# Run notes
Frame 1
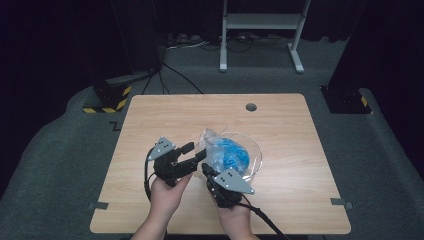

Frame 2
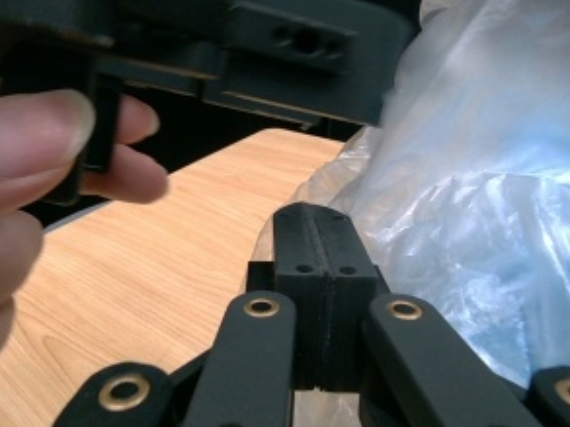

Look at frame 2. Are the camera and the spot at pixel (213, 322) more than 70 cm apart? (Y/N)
N.
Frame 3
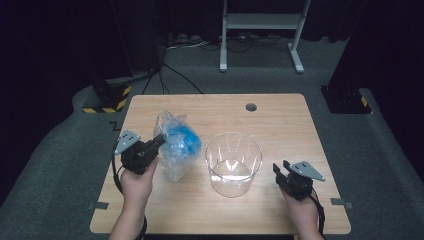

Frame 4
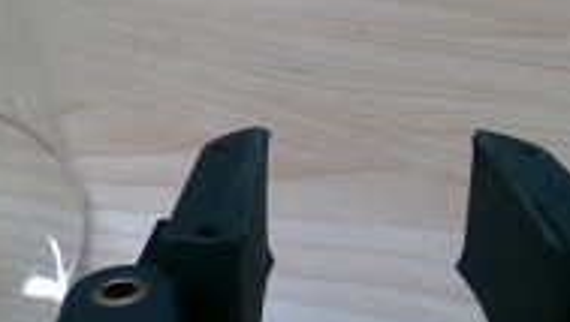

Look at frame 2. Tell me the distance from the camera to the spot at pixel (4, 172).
Looks like 6.4 cm.
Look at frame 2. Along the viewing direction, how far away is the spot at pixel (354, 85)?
Roughly 7.3 cm.
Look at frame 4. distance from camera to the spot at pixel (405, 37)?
Close to 26.2 cm.
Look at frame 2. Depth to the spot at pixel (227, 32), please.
The camera is 6.3 cm from the spot at pixel (227, 32).
